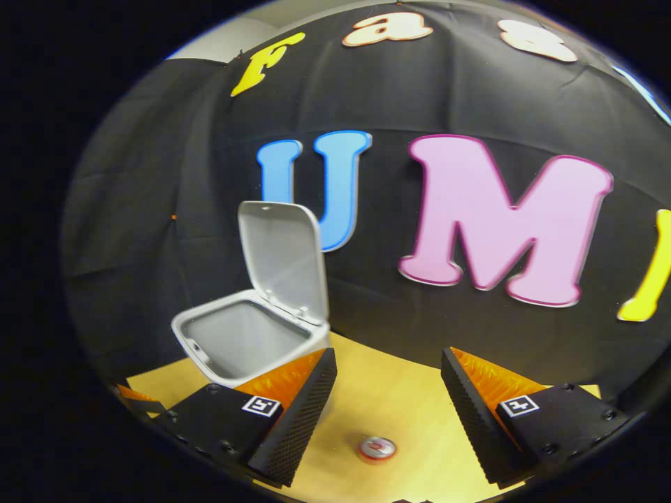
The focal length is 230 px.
how far away is point x=306, y=212 from the camera in this shot
Measure in m. Just the number.

0.269

Find the depth of point x=469, y=369. Measure in m. Just the number.

0.091

What is the range offset of point x=318, y=103 behind point x=486, y=231 (m)? Just the number.

0.105

i need the depth for point x=402, y=195
Measure in m. Just the number.

0.368

Which one is more in the foreground, point x=445, y=404 or point x=492, y=210?

point x=492, y=210

distance from point x=469, y=369 to point x=486, y=231 (m)? Just the number.

0.288

